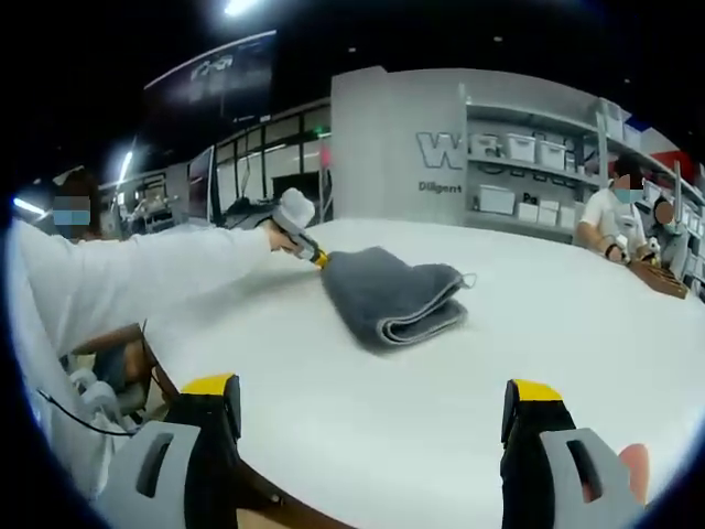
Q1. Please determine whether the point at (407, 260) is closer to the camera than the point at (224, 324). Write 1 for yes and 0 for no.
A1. 0

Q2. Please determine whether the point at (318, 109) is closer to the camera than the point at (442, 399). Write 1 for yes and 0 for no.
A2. 0

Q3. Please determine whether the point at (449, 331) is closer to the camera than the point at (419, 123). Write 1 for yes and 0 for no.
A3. 1

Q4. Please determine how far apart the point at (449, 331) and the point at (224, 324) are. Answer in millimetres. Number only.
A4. 377

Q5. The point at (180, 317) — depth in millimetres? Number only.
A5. 358

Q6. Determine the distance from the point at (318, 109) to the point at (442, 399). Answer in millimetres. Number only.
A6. 4033

